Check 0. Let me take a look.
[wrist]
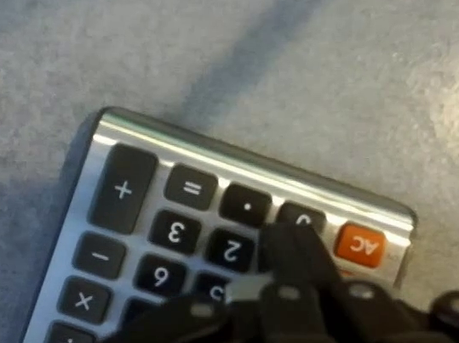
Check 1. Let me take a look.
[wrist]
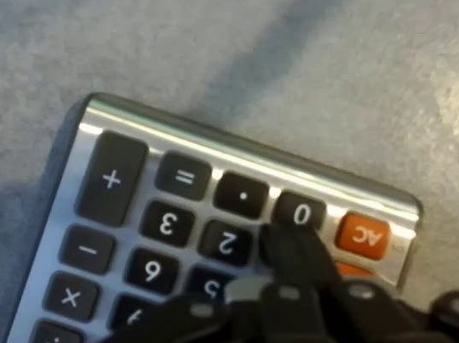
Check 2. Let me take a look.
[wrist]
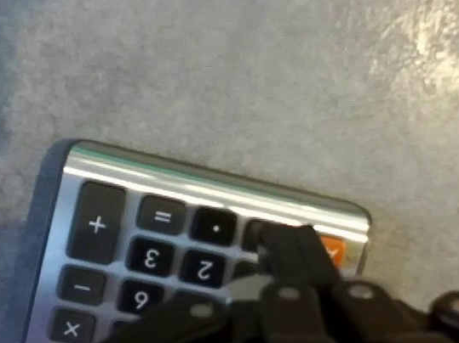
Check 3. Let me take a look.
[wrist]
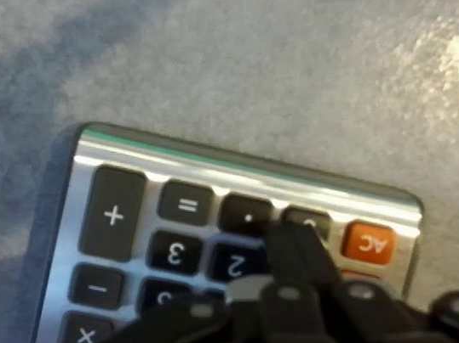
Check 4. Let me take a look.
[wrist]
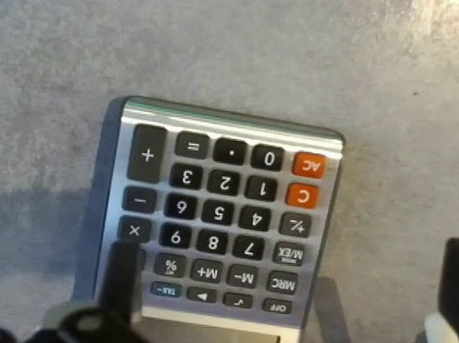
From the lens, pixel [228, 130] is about 10.9 inches away.
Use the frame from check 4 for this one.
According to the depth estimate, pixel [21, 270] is 11.5 inches from the camera.
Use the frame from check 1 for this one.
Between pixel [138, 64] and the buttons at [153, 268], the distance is 2.4 inches.
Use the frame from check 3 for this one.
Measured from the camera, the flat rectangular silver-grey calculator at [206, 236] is 6.9 inches away.
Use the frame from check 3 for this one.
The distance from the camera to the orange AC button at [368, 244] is 7.1 inches.
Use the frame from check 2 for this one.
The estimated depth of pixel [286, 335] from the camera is 4.2 inches.
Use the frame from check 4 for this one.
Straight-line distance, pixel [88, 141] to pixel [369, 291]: 6.2 inches.
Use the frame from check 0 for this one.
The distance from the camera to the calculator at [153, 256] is 7.3 inches.
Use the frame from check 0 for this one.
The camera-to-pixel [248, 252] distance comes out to 7.4 inches.
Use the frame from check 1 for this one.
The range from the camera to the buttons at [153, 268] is 6.9 inches.
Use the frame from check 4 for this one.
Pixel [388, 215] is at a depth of 12.1 inches.
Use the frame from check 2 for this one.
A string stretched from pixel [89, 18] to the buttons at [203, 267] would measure 3.4 inches.
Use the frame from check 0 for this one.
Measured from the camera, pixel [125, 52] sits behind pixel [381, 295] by 2.7 inches.
